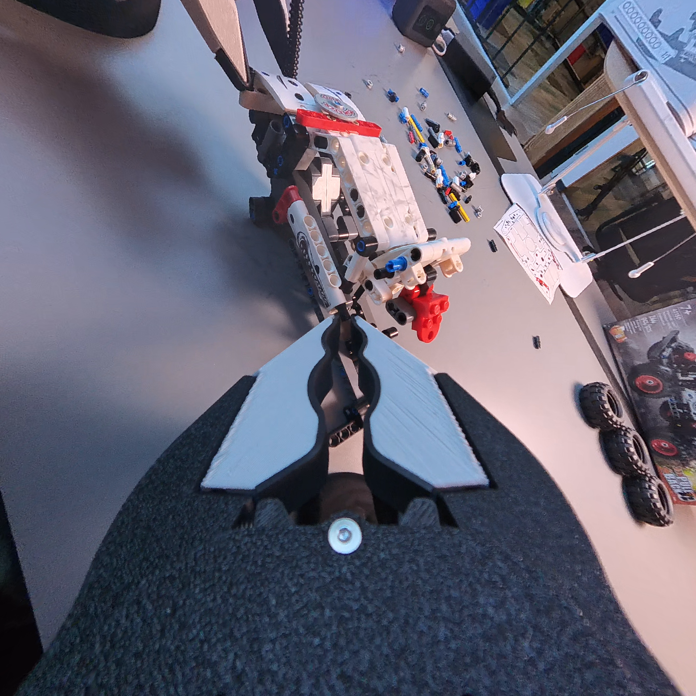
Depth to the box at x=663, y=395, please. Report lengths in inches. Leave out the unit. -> 16.1
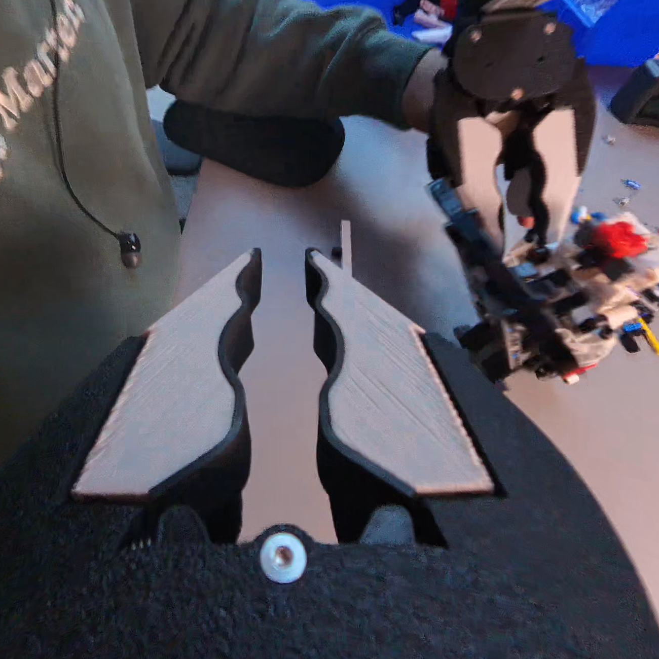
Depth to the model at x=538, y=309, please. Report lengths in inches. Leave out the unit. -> 7.9
